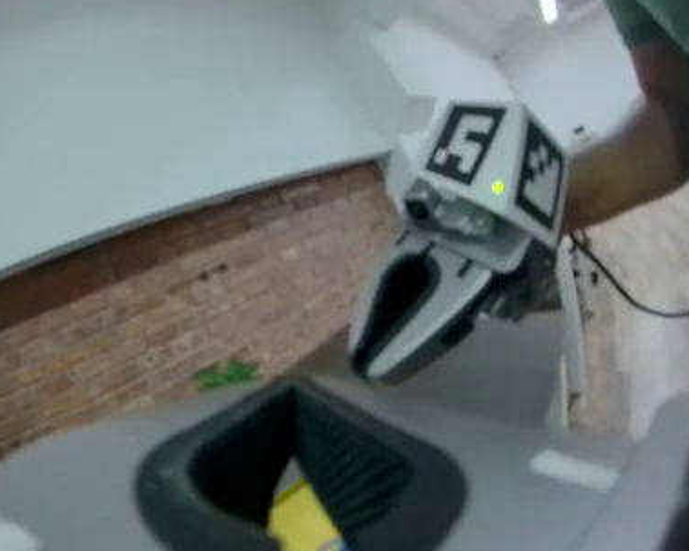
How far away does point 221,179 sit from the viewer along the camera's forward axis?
2.544 feet

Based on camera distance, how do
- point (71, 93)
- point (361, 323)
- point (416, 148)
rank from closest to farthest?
point (361, 323) → point (71, 93) → point (416, 148)

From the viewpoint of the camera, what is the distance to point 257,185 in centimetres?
90.1

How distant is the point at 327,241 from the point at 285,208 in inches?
9.37

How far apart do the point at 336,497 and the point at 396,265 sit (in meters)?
0.157

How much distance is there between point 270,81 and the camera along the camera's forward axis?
96.2cm

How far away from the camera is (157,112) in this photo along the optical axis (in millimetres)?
654

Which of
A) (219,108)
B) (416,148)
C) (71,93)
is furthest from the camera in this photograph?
(416,148)

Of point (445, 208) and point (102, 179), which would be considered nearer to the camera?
point (445, 208)

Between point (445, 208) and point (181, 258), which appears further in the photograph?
point (181, 258)

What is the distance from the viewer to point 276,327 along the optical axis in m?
0.980

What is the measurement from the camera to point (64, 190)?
47.2 cm

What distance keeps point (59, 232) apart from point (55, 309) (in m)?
0.242

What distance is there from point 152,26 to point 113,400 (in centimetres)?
135.7

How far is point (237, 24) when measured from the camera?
0.892 m

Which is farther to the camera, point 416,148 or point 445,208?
point 416,148

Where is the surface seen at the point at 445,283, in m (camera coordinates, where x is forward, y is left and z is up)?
(0.173, -0.063, -0.006)

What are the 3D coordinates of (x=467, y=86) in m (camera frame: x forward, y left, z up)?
(2.695, -1.506, 2.107)

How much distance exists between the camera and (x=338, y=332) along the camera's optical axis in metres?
1.142

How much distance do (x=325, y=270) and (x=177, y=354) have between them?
0.657 metres

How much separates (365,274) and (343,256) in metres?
0.152

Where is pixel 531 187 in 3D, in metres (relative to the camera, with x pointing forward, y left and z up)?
(0.134, -0.102, 0.045)

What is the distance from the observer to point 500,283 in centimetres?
17.2
